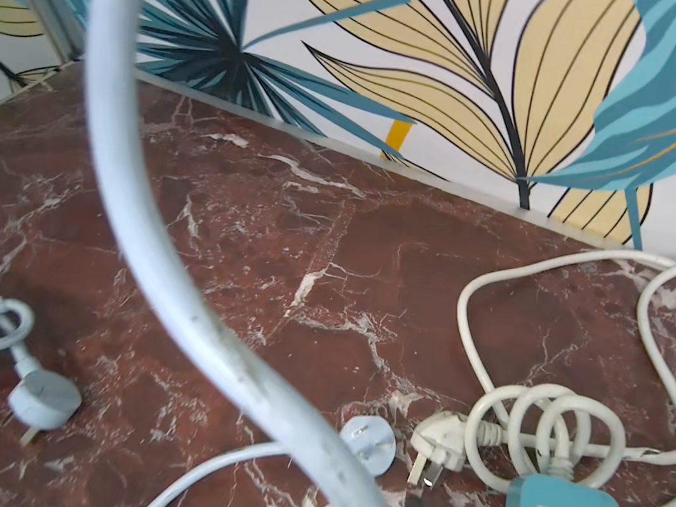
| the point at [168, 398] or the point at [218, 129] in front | the point at [168, 398] |
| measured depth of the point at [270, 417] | 7 centimetres |
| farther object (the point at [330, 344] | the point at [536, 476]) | the point at [330, 344] |
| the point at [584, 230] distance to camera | 41 centimetres |
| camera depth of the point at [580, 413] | 22 centimetres |
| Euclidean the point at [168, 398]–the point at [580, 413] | 27 centimetres |
